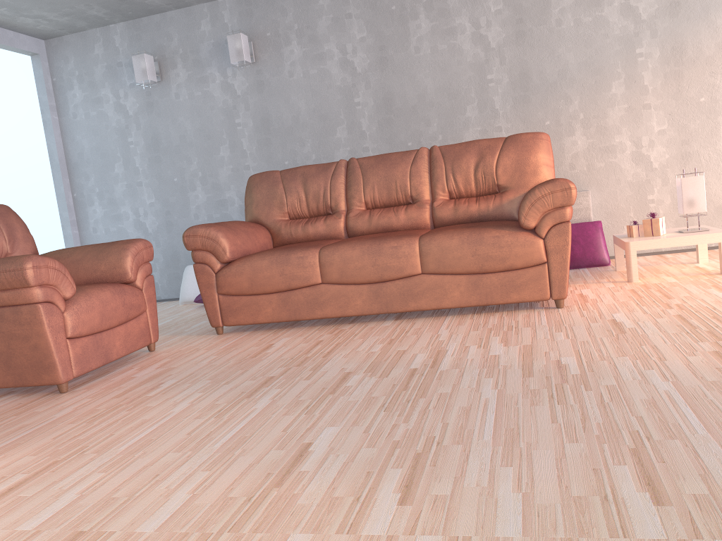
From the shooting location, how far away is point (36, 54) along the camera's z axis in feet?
18.3

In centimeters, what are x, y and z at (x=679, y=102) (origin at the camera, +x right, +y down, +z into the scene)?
(226, -120, 445)

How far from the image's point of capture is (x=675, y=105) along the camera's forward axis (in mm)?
4457

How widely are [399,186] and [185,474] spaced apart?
263 cm

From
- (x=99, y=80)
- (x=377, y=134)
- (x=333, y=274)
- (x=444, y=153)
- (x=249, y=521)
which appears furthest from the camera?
(x=99, y=80)

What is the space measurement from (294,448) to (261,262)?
1.86 metres

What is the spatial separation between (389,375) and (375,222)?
170cm

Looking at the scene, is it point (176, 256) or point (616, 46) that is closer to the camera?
point (616, 46)

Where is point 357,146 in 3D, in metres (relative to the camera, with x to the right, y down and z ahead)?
(-0.03, -1.01, 5.06)

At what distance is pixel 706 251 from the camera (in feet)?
13.0

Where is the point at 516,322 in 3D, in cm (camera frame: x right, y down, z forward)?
(75, 25, 300)

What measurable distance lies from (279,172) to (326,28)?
1.47 metres

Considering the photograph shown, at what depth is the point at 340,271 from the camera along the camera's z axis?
3.39 m

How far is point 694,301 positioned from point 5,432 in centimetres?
299

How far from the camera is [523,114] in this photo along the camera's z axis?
4.72 m

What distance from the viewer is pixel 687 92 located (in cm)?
443

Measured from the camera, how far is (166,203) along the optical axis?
5.56m

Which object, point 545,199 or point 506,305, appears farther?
point 506,305

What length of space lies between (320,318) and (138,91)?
126 inches

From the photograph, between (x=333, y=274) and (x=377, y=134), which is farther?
(x=377, y=134)

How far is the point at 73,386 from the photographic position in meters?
2.86

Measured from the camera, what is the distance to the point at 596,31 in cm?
452

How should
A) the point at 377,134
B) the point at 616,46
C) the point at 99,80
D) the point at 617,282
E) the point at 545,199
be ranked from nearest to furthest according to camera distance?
the point at 545,199, the point at 617,282, the point at 616,46, the point at 377,134, the point at 99,80
